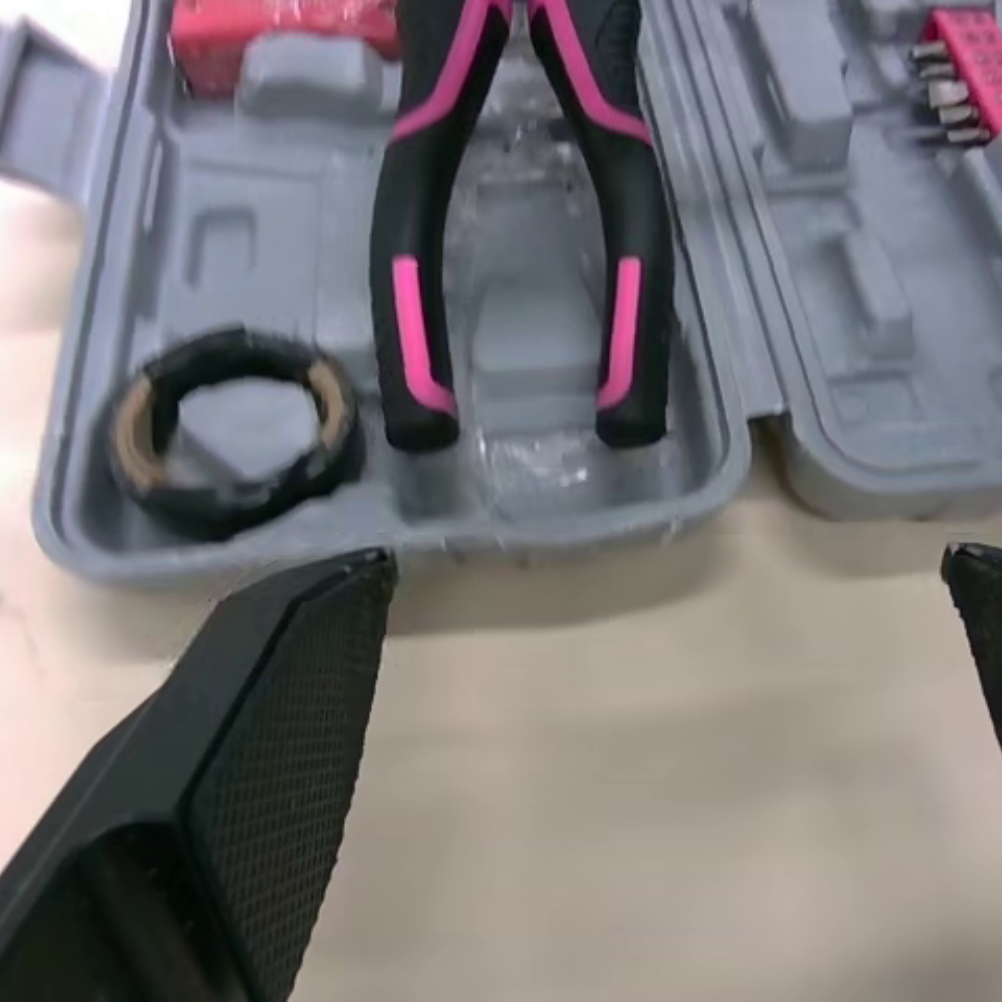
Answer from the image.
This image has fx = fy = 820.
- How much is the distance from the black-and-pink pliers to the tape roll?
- Roughly 5.3 centimeters.
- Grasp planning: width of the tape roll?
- roughly 4.2 centimeters
